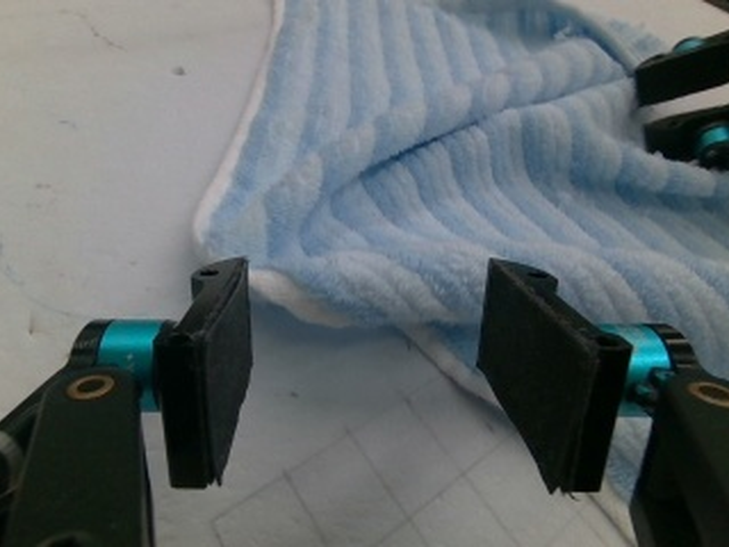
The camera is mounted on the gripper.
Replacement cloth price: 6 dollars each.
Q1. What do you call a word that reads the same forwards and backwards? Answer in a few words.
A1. A palindrome

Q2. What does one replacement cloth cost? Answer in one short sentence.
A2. One replacement cloth costs 6 dollars.

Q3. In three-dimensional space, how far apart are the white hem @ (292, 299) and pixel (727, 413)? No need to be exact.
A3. Approx. 9 centimetres

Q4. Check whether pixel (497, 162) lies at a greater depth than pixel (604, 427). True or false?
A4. True

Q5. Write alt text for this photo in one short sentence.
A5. A black robot gripper with teal parts reaches toward a ribbed light blue cloth on a white surface.

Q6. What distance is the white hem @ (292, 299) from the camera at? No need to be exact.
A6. Approx. 12 centimetres

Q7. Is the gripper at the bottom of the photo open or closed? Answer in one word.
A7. Open

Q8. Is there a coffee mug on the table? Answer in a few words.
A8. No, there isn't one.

